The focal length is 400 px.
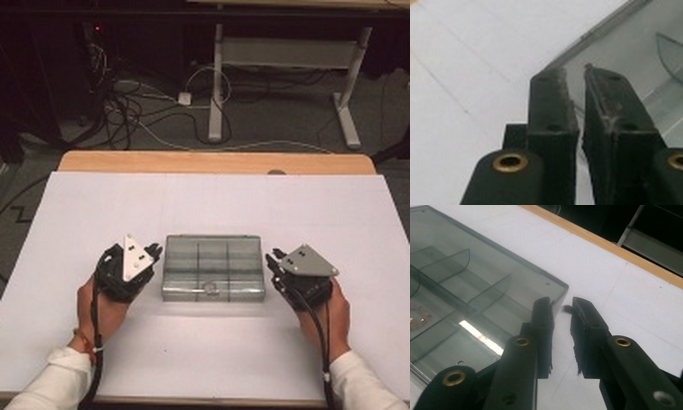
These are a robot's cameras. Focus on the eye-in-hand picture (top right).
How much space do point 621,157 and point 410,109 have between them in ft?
0.61

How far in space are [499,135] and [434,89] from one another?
6.8cm

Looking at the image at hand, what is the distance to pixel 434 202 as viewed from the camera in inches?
7.51

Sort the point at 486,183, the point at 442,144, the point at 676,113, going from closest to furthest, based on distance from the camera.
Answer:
1. the point at 486,183
2. the point at 676,113
3. the point at 442,144

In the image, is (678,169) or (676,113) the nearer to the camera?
(678,169)

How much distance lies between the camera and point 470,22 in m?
0.30

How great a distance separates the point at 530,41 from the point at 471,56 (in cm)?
4.1

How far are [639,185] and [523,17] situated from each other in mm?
212

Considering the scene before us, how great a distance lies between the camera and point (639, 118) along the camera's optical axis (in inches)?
3.61

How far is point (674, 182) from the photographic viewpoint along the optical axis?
7.1cm

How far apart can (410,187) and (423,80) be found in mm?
85

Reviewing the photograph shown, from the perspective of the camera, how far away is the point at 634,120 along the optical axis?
3.56 inches

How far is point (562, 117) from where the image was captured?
95 millimetres

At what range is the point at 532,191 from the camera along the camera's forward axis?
0.230 feet

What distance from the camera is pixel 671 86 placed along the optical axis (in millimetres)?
197

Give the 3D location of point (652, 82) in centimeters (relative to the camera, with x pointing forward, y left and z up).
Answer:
(19.9, -5.3, 1.0)

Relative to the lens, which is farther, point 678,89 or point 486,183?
point 678,89

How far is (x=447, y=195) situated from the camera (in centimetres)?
19.2

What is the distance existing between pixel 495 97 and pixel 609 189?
0.15m

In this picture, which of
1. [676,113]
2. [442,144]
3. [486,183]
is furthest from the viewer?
[442,144]

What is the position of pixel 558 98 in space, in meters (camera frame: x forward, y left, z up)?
(0.106, -0.003, 0.001)

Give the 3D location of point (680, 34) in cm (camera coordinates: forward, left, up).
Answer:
(20.1, -6.7, 3.4)
